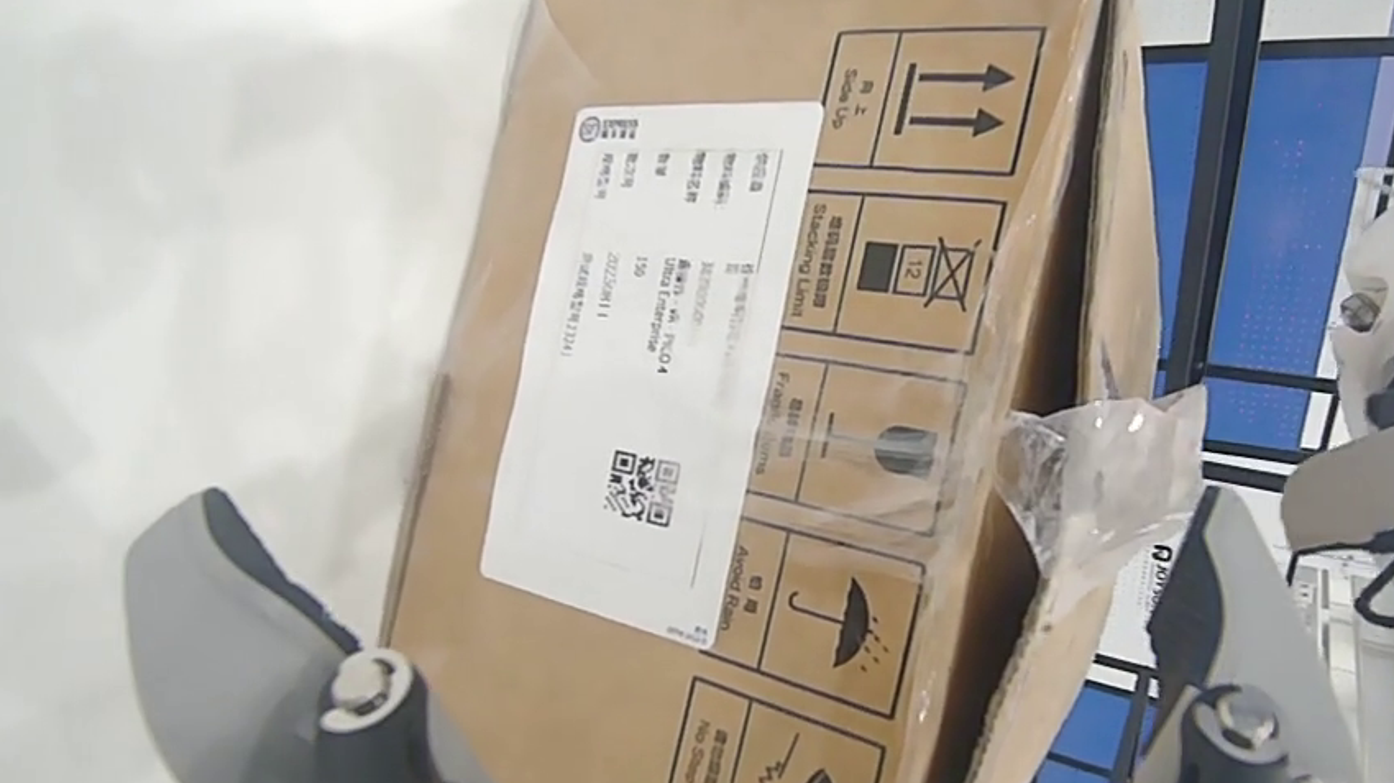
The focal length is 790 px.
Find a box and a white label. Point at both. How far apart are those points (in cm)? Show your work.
Box: pixel (802, 220), depth ~ 17.5 cm
White label: pixel (647, 353), depth ~ 19.0 cm
Offset in the image plane ~ 4.6 cm
Depth offset = 19.0 - 17.5 = 1.5 cm
Total distance = sqrt(offset in the image plane**2 + depth offset**2) = sqrt(4.6**2 + 1.5**2) = 4.8 cm
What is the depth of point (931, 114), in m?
0.164
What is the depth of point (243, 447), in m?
0.177
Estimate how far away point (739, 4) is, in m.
0.188
